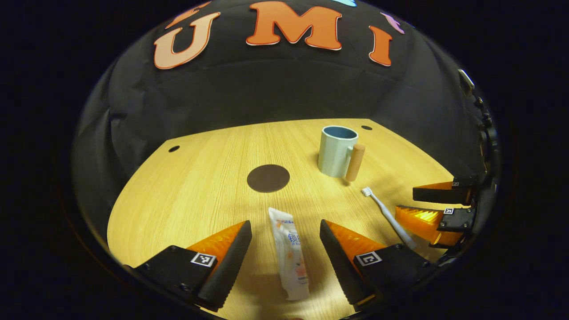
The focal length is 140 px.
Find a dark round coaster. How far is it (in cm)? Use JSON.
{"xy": [269, 176], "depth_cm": 30.0}
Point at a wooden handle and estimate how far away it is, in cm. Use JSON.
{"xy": [358, 151], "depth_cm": 19.8}
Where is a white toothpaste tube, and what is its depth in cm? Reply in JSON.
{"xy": [287, 240], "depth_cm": 16.9}
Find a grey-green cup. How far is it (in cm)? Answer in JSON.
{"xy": [338, 139], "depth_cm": 22.7}
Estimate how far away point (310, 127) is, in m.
0.51
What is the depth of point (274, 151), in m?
0.38
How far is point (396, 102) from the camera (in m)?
0.46
